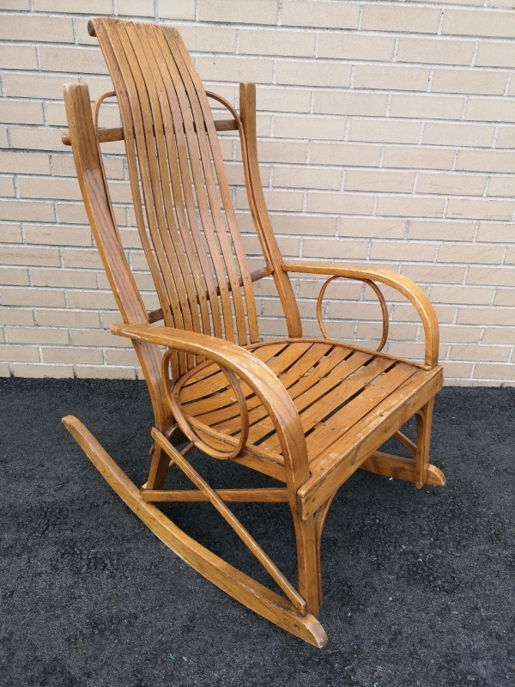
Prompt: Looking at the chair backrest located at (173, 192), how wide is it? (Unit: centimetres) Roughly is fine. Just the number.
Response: 35

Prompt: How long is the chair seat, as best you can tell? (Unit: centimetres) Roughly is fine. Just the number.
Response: 50

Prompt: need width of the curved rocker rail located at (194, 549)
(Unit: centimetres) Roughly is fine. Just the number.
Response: 4

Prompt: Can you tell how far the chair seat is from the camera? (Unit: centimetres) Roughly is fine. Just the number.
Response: 165

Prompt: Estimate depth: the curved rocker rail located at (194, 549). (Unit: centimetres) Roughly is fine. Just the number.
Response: 166

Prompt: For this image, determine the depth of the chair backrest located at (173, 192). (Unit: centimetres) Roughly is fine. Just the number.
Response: 177

